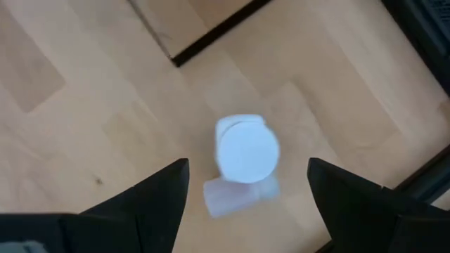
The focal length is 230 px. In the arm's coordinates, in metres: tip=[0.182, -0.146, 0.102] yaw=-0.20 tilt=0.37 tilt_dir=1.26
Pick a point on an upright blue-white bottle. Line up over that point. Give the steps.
Upright blue-white bottle: at (245, 152)
Going straight down, the gripper lands at: (240, 158)
Offset right in the image ≈ 0.004 m
Offset up in the image ≈ 0.003 m
Image right, in the arm's axes = (cos(yaw), sin(yaw)) = (cos(-0.20), sin(-0.20)) = (0.980, -0.199)
Image up, in the arm's axes = (-sin(yaw), cos(yaw)) = (0.199, 0.980)
Move = offset right · image right + offset up · image up = 0.004 · (0.980, -0.199) + 0.003 · (0.199, 0.980) = (0.005, 0.002) m
New position = tip + move = (0.182, -0.146) + (0.005, 0.002) = (0.187, -0.144) m
Distance to move = √(0.005² + 0.002²) = 0.005 m
Lined up already (within 0.02 m)? 0.005 < 0.02, so yes
